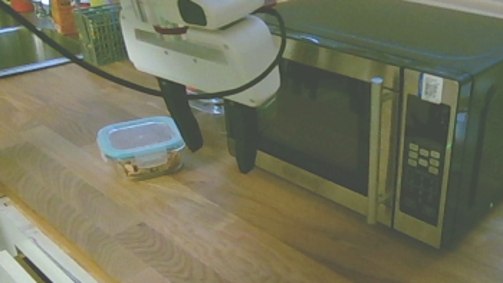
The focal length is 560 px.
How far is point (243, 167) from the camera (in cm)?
60.9
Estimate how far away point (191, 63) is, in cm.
55.4
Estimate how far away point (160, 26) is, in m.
0.538
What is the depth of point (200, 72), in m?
0.552
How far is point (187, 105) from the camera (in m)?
0.635
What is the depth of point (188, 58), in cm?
55.2
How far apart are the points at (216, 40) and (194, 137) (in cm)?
17.9
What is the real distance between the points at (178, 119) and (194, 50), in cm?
11.8
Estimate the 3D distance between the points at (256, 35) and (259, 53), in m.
0.016
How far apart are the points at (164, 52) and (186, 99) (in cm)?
7.1
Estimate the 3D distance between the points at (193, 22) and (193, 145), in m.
0.197
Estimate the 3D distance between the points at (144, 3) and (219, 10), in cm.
8.1
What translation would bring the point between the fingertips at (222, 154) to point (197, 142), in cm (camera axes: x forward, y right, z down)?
1.9, -3.2, -1.4
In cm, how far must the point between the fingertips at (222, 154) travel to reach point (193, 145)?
4.1
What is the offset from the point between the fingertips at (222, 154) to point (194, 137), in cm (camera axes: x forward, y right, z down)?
1.3, -3.4, -2.1
